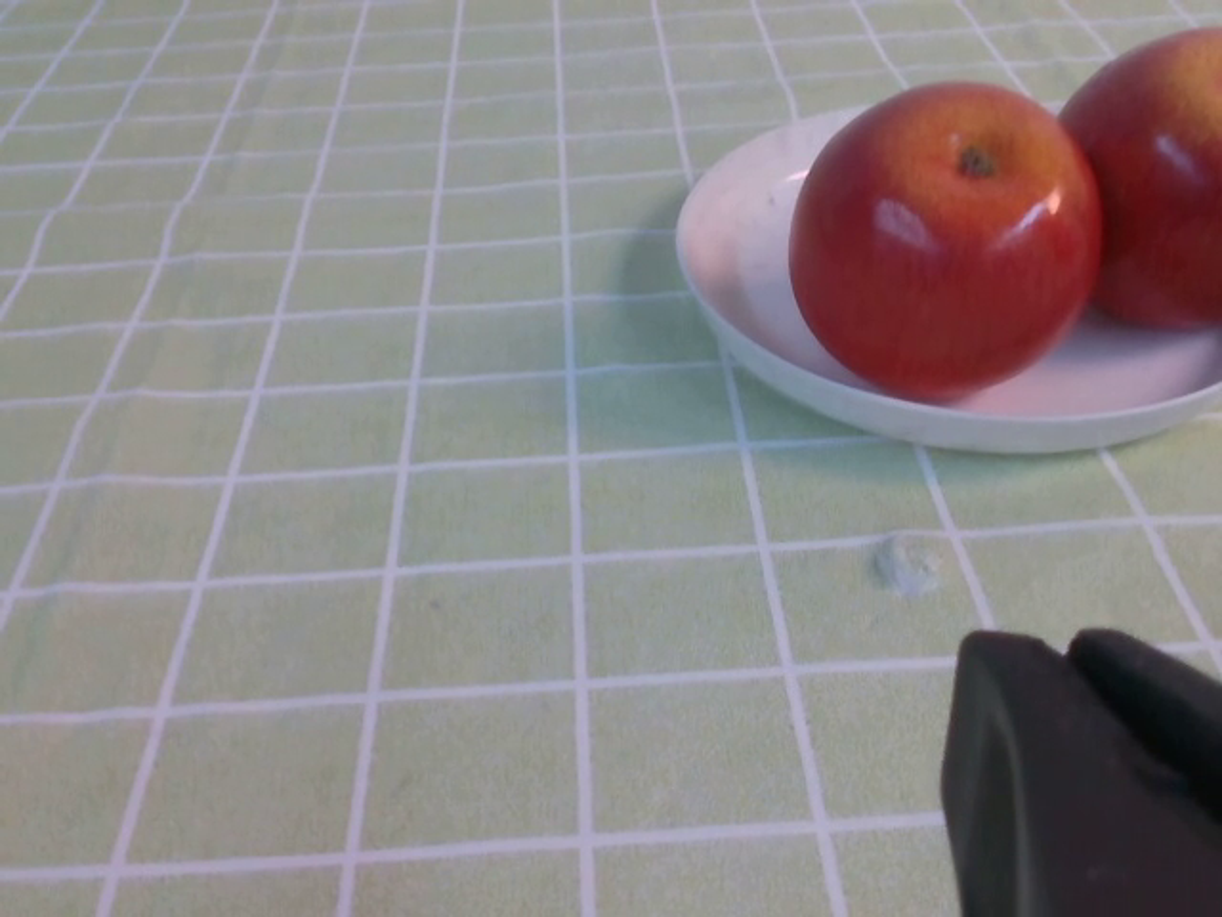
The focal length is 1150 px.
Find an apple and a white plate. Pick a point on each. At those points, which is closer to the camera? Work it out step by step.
Apple: pixel (948, 234), depth: about 27.9 cm
White plate: pixel (1117, 383), depth: about 33.2 cm
Compare the depths: 27.9 < 33.2
Closer: apple
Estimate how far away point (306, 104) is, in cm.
50.8
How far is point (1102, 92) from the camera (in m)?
0.32
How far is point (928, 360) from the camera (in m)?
0.30
